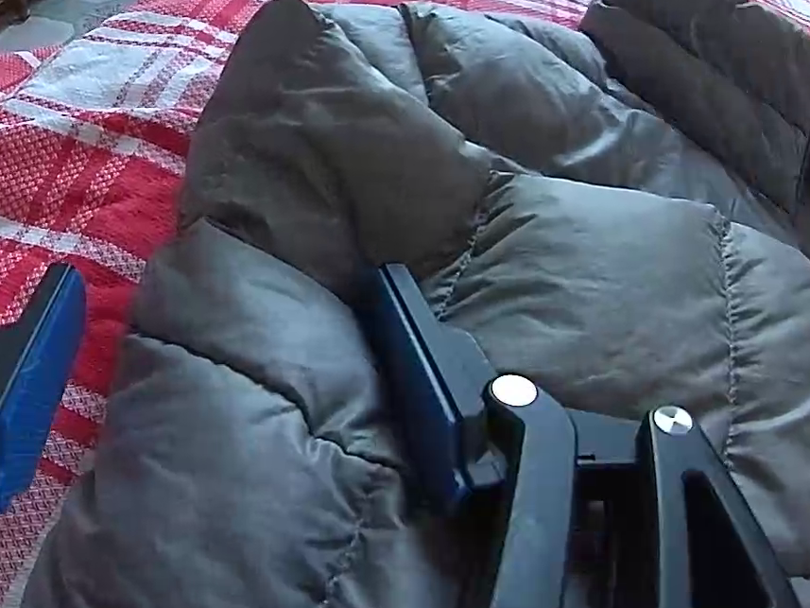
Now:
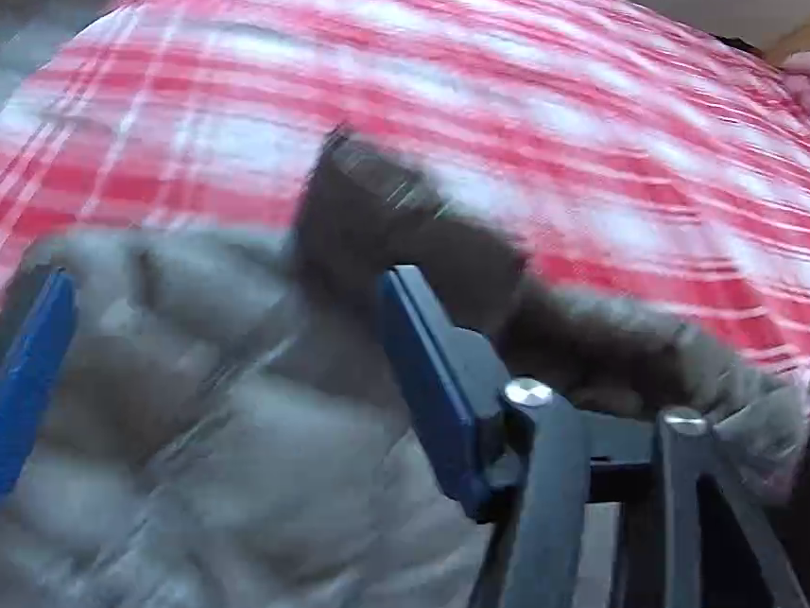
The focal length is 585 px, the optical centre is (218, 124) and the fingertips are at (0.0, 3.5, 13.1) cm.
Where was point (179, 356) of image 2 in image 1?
[461, 140]
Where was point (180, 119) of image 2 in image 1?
out of view
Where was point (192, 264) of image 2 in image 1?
[487, 33]
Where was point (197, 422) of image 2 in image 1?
[479, 222]
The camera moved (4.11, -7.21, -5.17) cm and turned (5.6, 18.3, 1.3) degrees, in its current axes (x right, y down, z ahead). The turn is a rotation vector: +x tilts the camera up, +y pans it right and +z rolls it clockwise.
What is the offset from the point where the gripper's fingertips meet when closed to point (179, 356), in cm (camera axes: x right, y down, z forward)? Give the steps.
Same point in image 1: (461, 140)
Lens distortion: too large to triangulate
Depth: about 22.1 cm
Right of the camera: about -1.6 cm
Down from the camera: about 9.3 cm
Offset = (right, down, depth) - fingertips = (-1.6, 9.3, 22.1) - (0.0, 3.5, 13.1) = (-1.6, 5.8, 9.0) cm
Would the fingertips close on that exact spot? no
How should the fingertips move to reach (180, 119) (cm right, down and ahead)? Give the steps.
Same point in image 1: out of view, so can't triangulate
Depth: about 39.1 cm
Right of the camera = (x - centre x) * depth / focal length = (180 - 218) * 39.1 / 585 = -2.5 cm
Down from the camera = (y - centre y) * depth / focal length = (119 - 124) * 39.1 / 585 = -0.3 cm
Offset = (right, down, depth) - fingertips = (-2.5, -0.3, 39.1) - (0.0, 3.5, 13.1) = (-2.5, -3.8, 26.0) cm
Would the fingertips close on that exact spot? no
